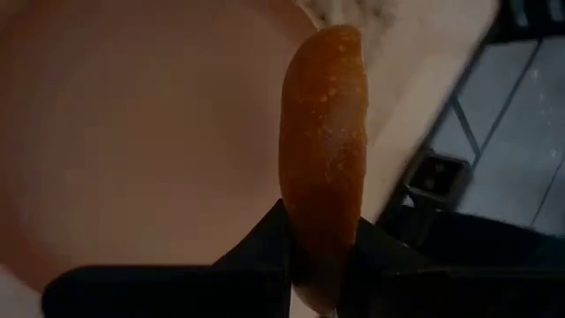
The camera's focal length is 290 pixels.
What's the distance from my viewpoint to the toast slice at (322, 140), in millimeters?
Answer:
68 mm
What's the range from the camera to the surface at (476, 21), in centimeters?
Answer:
31.2 cm
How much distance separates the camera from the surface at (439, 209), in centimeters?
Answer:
25.7 cm
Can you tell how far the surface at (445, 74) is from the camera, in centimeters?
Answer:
30.0 cm
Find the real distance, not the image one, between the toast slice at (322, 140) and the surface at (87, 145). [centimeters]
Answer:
12.6 cm
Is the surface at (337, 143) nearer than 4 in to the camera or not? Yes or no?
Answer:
yes
